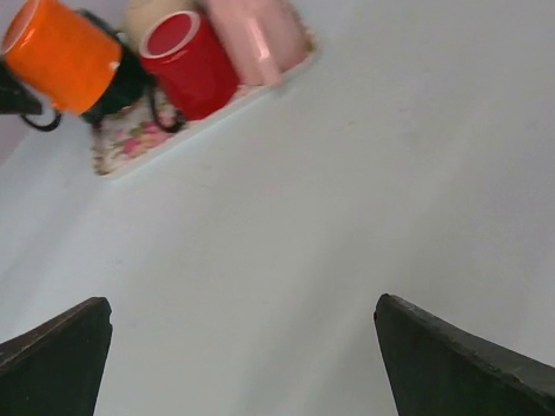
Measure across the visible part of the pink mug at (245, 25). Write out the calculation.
Physical size ≈ 7.6 cm
Opposite edges: (220, 38), (288, 4)
Apparent size = √((288 - 220)² + (38 - 4)²) = 76 px
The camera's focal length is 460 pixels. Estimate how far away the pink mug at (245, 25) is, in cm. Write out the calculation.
Distance = focal length · physical size / apparent size = 460 · 7.6 / 76 = 46.0 cm
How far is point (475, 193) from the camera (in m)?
0.349
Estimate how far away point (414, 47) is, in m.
0.448
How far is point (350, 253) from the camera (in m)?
0.371
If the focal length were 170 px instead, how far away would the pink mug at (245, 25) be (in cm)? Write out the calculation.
Distance = focal length · physical size / apparent size = 170 · 7.6 / 76 = 17.0 cm
